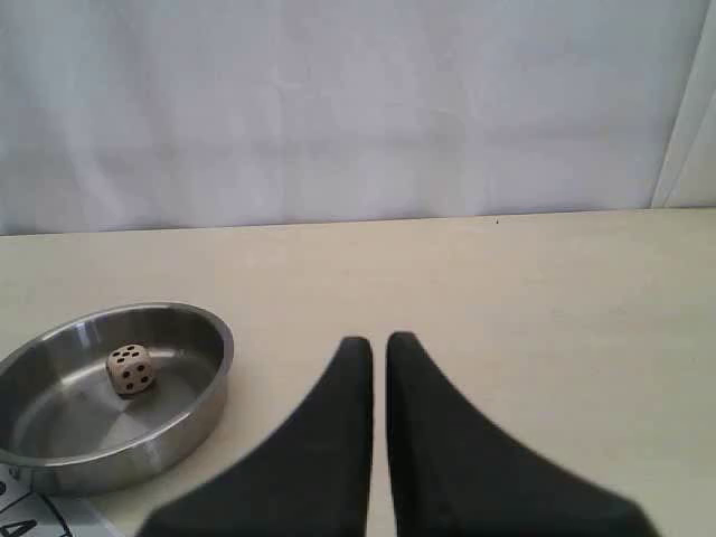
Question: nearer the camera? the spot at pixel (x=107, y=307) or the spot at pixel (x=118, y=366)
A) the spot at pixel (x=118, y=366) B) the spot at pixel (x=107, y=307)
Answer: A

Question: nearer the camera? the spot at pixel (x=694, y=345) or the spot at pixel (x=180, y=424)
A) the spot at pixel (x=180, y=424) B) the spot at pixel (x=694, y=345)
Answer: A

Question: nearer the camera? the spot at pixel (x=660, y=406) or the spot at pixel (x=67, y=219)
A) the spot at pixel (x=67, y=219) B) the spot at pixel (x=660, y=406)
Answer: B

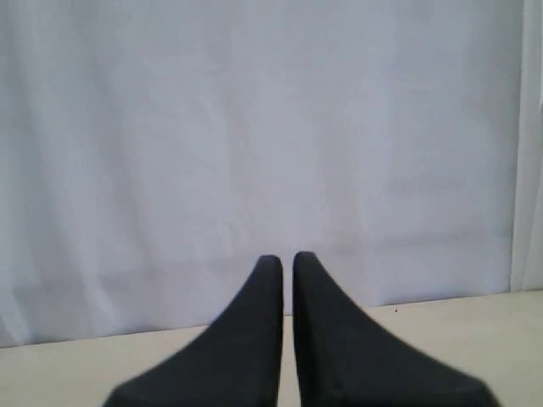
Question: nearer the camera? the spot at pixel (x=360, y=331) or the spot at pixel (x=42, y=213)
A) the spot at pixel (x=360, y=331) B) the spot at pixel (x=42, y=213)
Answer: A

